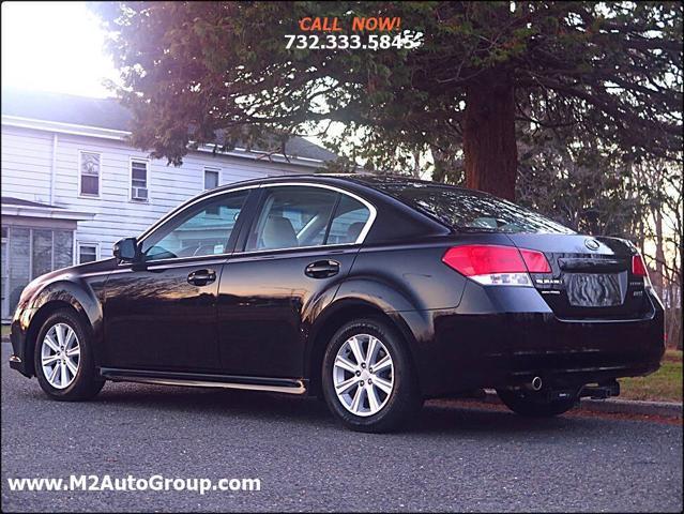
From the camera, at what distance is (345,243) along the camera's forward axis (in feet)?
20.1

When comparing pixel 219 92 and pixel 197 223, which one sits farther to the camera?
pixel 219 92

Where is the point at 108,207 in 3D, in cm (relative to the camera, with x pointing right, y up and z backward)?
(-542, 116, -2331)

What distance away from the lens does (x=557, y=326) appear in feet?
17.7

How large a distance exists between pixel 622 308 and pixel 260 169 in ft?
39.3

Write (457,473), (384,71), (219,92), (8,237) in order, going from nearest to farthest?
(457,473) → (384,71) → (219,92) → (8,237)

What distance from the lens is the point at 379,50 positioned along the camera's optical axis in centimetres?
825

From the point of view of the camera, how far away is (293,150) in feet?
48.0

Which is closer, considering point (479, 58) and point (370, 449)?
point (370, 449)

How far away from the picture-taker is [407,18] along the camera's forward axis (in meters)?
7.50

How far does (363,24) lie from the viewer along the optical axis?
23.7ft

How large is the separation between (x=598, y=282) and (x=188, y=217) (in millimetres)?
3004

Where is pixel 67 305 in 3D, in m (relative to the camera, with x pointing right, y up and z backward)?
(-2.04, -0.36, -7.46)

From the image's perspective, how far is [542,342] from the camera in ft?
17.5

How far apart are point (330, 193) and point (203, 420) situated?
1.66 meters

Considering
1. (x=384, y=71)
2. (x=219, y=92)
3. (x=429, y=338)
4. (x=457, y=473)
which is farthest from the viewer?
(x=219, y=92)

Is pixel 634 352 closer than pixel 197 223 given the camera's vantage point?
Yes

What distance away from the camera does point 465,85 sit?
34.1ft

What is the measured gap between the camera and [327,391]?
19.7 ft

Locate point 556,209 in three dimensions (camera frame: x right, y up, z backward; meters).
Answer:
(3.07, 0.68, -14.40)

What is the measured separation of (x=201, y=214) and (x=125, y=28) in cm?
154

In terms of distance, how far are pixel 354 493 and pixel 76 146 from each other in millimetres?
20203

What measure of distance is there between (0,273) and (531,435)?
18.2 meters
